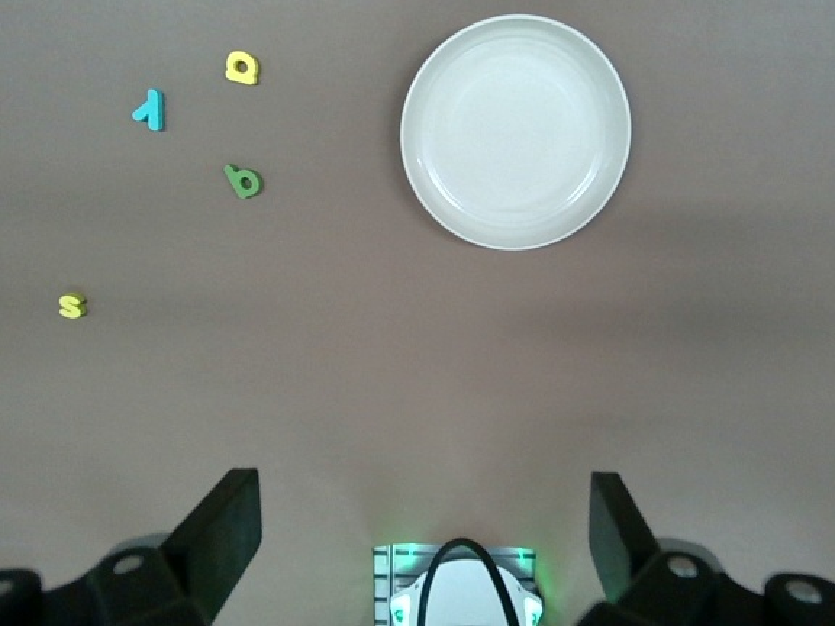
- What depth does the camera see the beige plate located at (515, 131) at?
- 49.9 cm.
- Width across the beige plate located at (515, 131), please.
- 19.8 cm.
